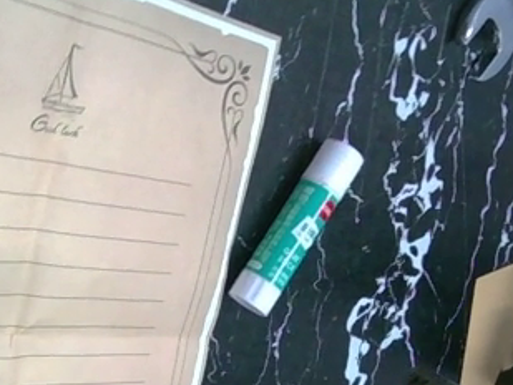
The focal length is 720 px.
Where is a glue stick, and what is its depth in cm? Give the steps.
Location: (296, 229)
Edge pixels: (246, 305), (349, 145)
Size in the image = sqrt((349 - 246)^2 + (305 - 145)^2) = 190 px
Actual size ≈ 8.3 cm
Depth = focal length * actual size / size in the image = 720 * 8.3 / 190 = 31.5 cm
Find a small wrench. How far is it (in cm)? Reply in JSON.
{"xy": [507, 5], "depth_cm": 36.3}
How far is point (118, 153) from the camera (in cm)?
25.9
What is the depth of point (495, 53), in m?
0.370
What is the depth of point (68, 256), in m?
0.260
